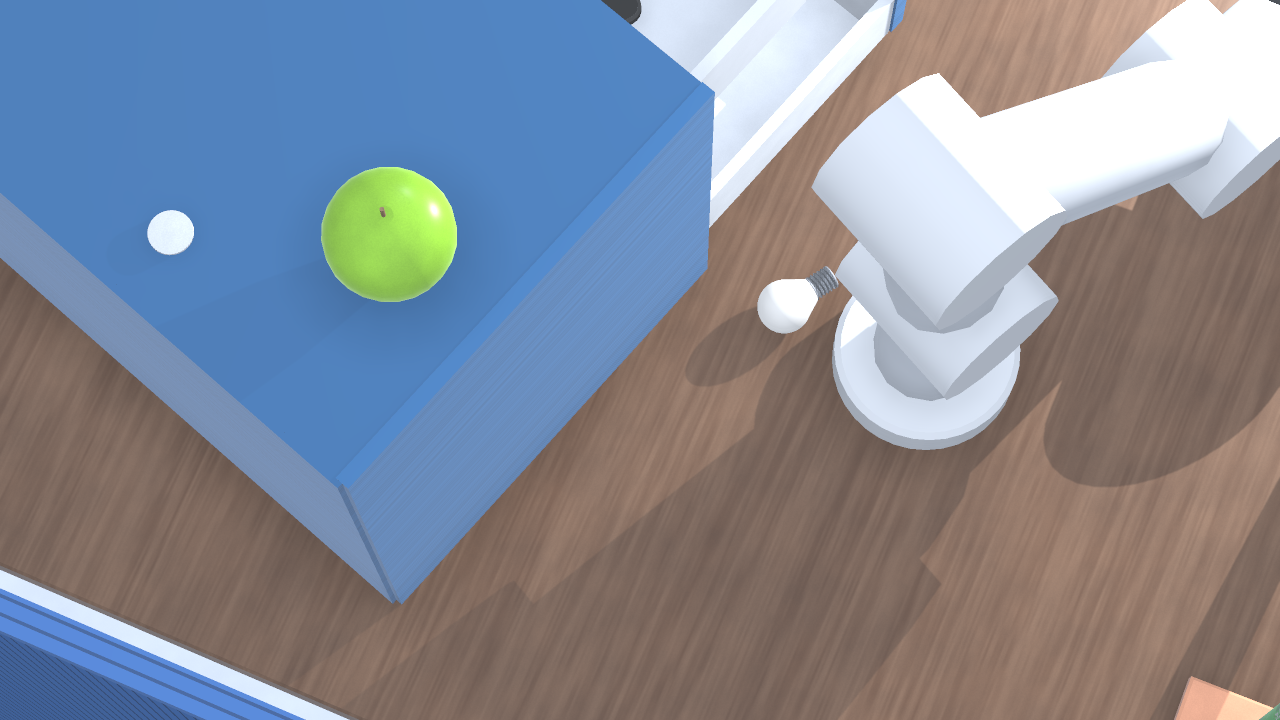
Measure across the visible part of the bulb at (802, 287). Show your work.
Real size ≈ 5.7 cm
Edge pixels: (765, 325), (823, 267)
Size in pixels = √((823 - 765)² + (325 - 267)²) = 82 px
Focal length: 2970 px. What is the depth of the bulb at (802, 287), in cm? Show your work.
Distance = focal length · real size / size in pixels = 2970 · 5.7 / 82 = 206.5 cm
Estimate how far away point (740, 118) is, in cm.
200.0
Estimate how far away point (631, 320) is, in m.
1.902
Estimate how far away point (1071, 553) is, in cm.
193.2
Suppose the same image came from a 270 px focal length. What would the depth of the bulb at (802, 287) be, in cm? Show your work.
Distance = focal length · real size / size in pixels = 270 · 5.7 / 82 = 18.8 cm
